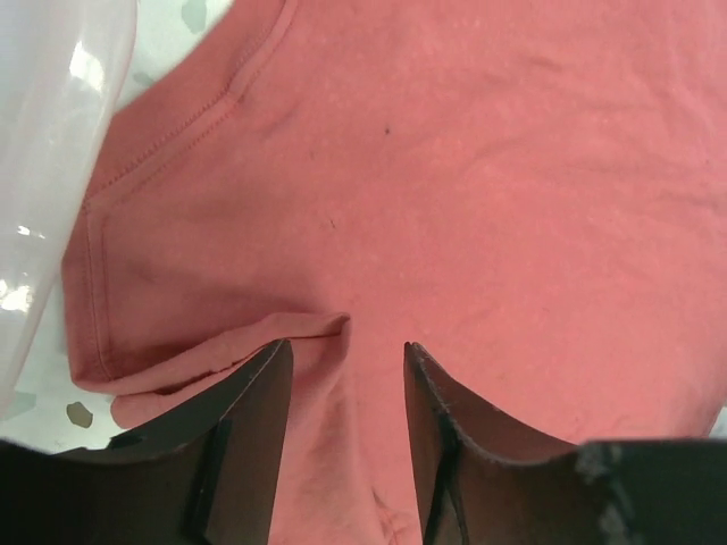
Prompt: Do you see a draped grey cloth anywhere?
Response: No.

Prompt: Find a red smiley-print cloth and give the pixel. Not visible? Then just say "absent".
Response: absent

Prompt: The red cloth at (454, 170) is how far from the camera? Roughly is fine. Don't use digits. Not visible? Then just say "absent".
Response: Two hundred fifty-seven millimetres.

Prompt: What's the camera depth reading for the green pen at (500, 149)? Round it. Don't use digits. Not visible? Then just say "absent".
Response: absent

